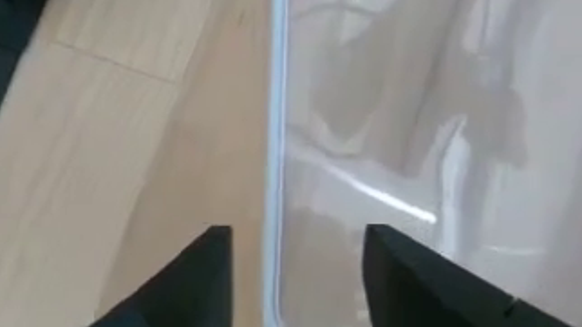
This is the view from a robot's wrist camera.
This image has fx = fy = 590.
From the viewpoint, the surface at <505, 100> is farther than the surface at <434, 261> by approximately 0.081 m.
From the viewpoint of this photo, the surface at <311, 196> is 0.162 m away.
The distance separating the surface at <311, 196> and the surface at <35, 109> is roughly 0.079 m.
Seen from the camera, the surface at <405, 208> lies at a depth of 0.166 m.
